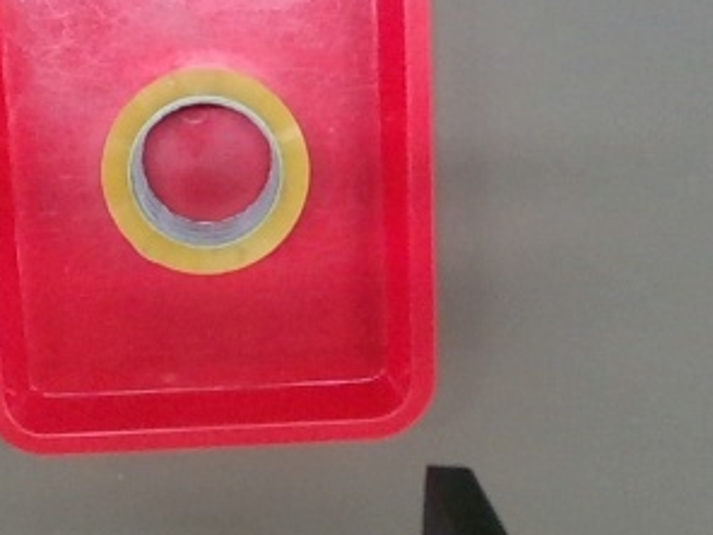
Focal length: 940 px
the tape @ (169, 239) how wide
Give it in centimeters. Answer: 11.1 centimeters
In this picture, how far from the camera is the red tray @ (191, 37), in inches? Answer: 21.1 inches
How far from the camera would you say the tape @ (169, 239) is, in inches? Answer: 19.8 inches
